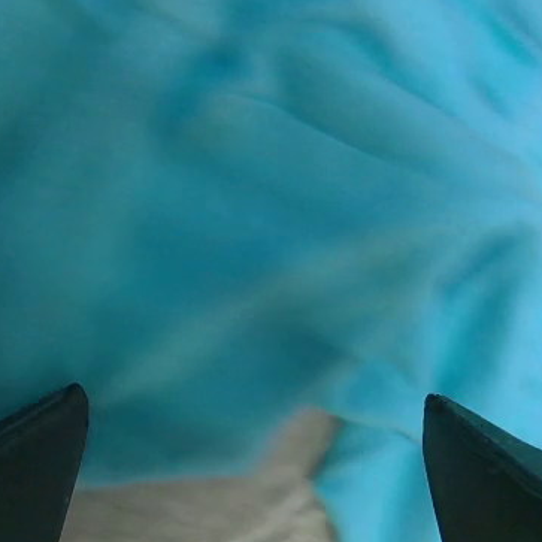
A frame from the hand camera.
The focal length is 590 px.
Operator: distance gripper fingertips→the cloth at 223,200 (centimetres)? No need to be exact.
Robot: roughly 5 centimetres
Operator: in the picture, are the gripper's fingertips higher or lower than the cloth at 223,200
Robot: lower
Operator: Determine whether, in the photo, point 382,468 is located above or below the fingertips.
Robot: below
